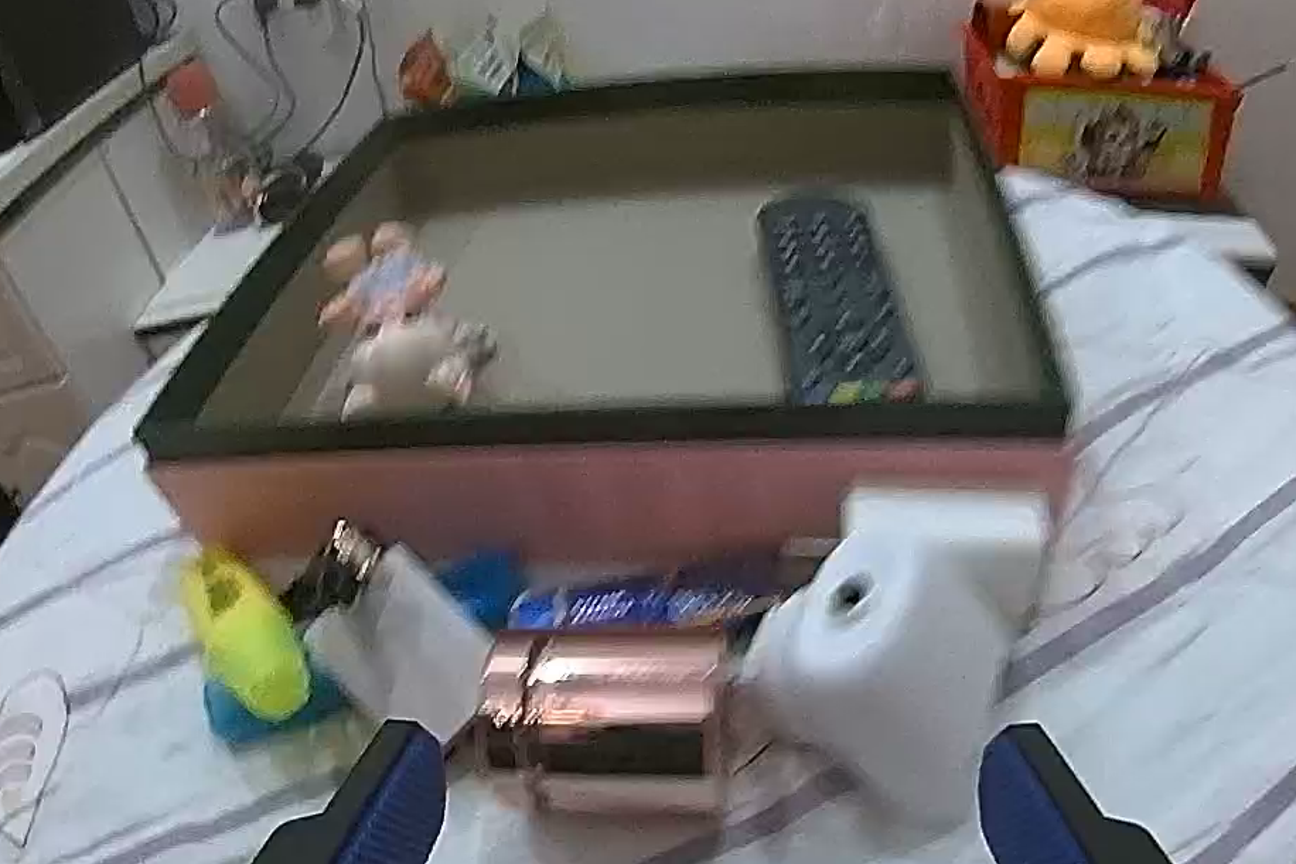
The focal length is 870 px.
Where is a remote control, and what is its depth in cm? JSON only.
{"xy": [838, 299], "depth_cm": 29.7}
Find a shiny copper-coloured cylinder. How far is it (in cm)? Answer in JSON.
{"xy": [611, 709], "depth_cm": 18.4}
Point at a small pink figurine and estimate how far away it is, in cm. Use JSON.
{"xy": [396, 323], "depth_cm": 28.7}
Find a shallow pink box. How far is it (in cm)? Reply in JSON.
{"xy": [611, 491], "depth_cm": 23.0}
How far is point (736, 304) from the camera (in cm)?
32.9
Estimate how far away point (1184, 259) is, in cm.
32.4
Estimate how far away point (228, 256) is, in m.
1.05
